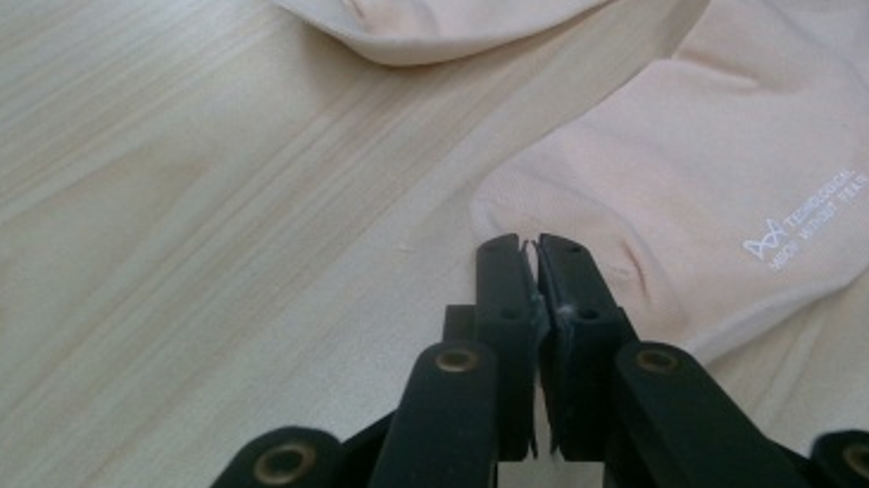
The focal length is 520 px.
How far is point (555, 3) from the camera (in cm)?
17.6
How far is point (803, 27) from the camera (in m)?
0.17
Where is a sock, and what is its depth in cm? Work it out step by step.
Position in the image: (736, 179)
Endpoints: (660, 63), (856, 274)
Span in pixels = sqrt((856 - 660)**2 + (274 - 63)**2) = 288 px
Physical span ~ 8.3 cm
Depth = focal length * physical span / span in pixels = 520 * 8.3 / 288 = 15.0 cm
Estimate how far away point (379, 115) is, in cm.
15.6
